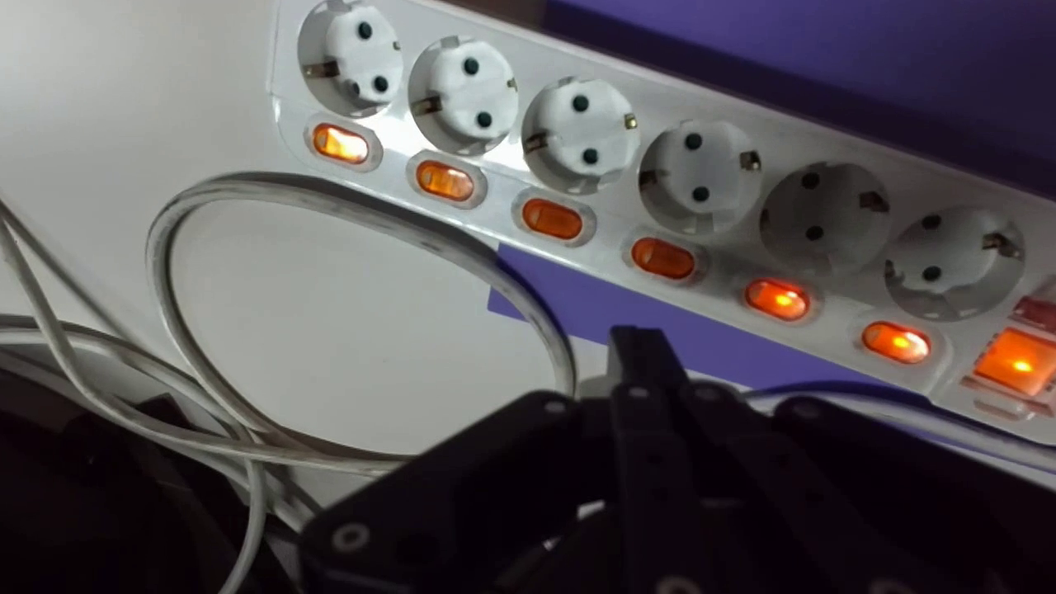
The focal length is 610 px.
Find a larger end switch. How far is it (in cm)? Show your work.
Location: (1020, 362)
Opposite edges: (1007, 390), (1028, 333)
Span in the image = sqrt((1028 - 1007)^2 + (390 - 333)^2) = 61 px
Actual span: about 2.1 cm
Depth = focal length * actual span / span in the image = 610 * 2.1 / 61 = 21.0 cm
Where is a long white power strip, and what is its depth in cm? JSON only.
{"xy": [577, 145], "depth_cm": 22.0}
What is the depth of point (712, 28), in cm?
21.6
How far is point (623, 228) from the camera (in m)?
0.214
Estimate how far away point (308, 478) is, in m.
0.351
